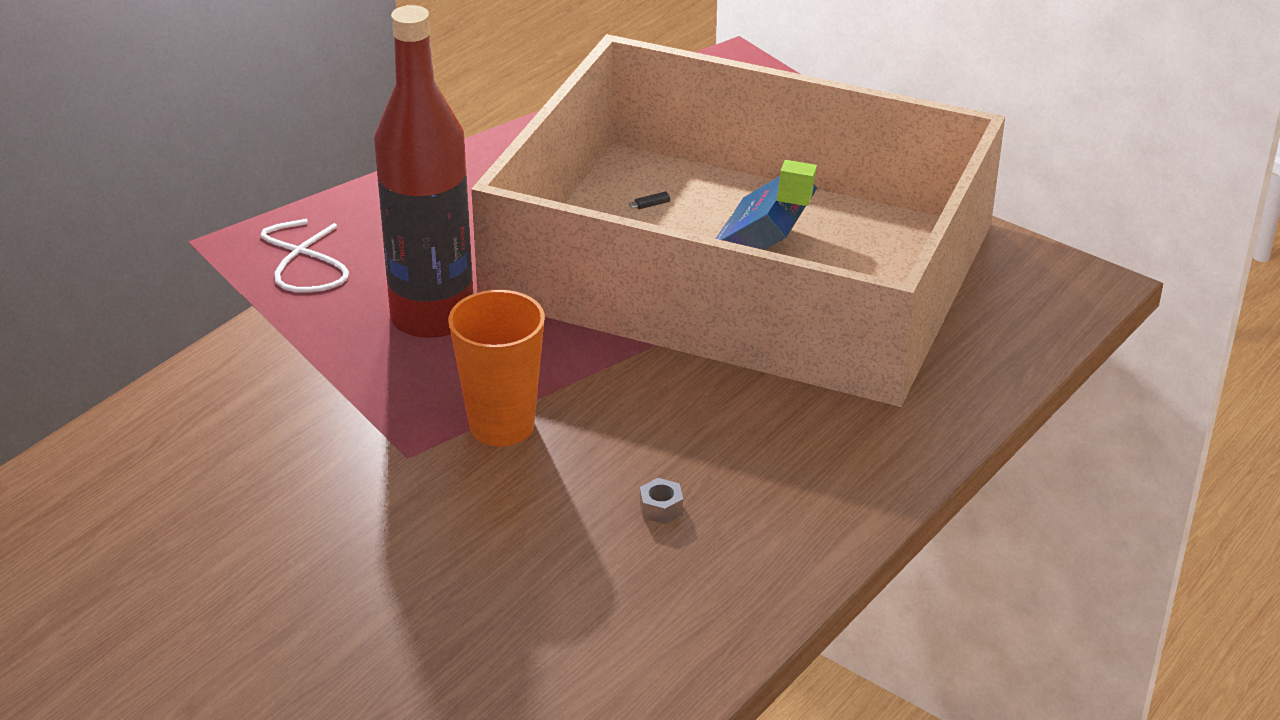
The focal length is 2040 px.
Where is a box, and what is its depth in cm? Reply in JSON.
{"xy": [761, 218], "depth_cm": 183.7}
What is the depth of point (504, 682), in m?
1.48
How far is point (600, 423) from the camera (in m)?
1.71
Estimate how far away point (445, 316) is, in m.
1.80
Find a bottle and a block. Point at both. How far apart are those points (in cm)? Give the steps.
Bottle: pixel (422, 189), depth ≈ 171.1 cm
Block: pixel (796, 182), depth ≈ 183.3 cm
Difference across the image ≈ 32.4 cm
Depth difference = 183.3 - 171.1 = 12.2 cm
Straight-line distance = sqrt(difference across the image^2 + depth difference^2) = sqrt(32.4^2 + 12.2^2) = 34.6 cm
